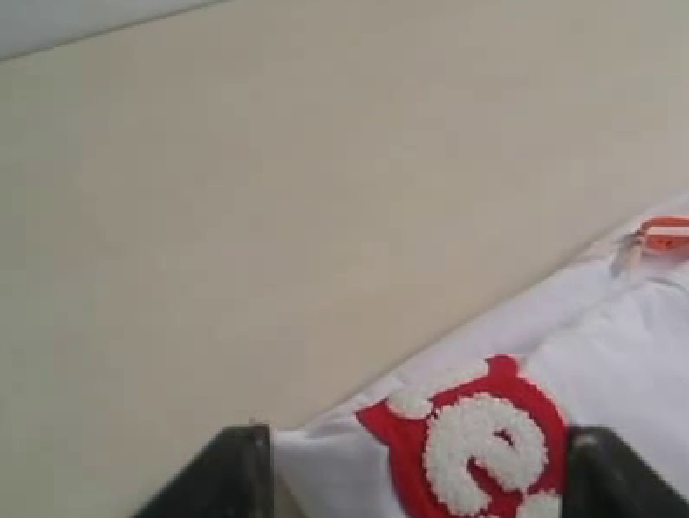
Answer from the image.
[INFO] straight-line distance the surface at (595, 515) to the surface at (7, 6): 0.365 m
[INFO] direct distance the surface at (382, 363)–the surface at (311, 218): 0.076 m
[INFO] the surface at (173, 447)/the surface at (588, 68) farther from lens: the surface at (588, 68)
[INFO] the surface at (7, 6) depth (from camera): 0.388 m
[INFO] range to the surface at (311, 218): 0.391 m
